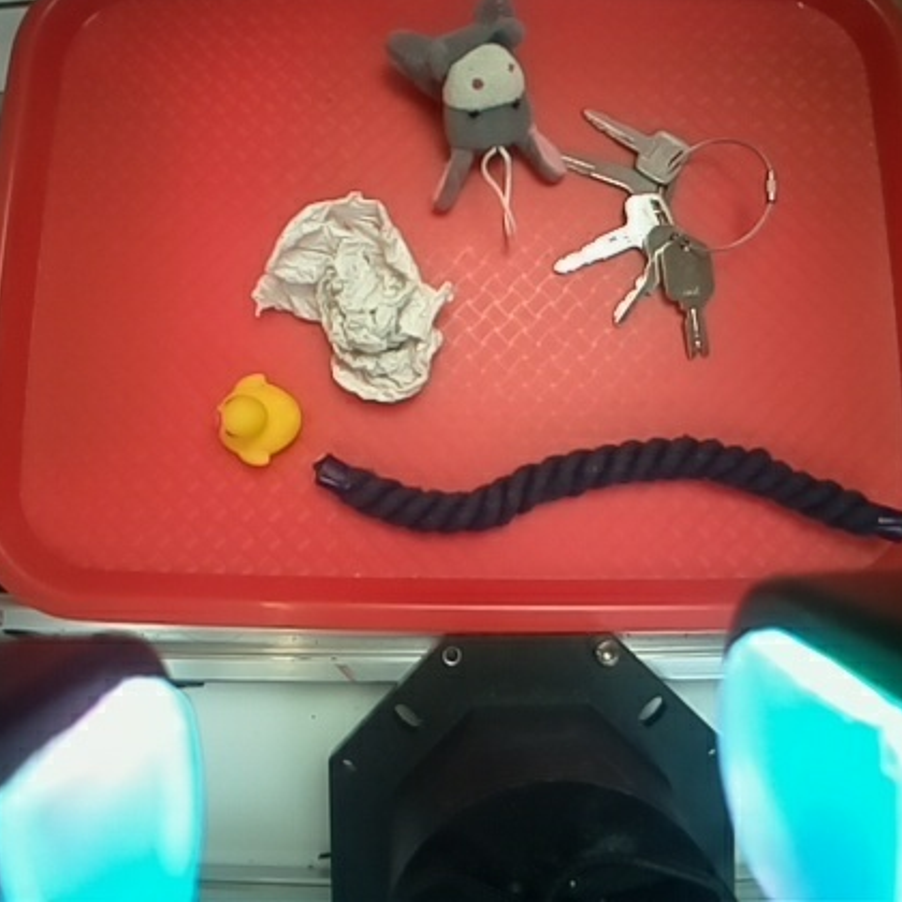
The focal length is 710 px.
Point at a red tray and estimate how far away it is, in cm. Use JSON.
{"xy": [155, 129], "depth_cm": 31.9}
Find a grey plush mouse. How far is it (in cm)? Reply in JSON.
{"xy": [477, 84], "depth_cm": 30.0}
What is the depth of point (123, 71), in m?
0.322
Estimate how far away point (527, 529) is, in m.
0.299
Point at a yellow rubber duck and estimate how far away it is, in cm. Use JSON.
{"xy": [256, 422], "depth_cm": 29.1}
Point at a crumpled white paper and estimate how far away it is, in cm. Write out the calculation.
Location: (355, 293)
Edge pixels: (286, 228), (432, 357)
Size in pixels = √((432 − 286)² + (357 − 228)²) = 195 px
True size ≈ 8.3 cm
Depth = focal length × true size / size in pixels = 710 × 8.3 / 195 = 30.2 cm
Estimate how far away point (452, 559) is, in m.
0.297
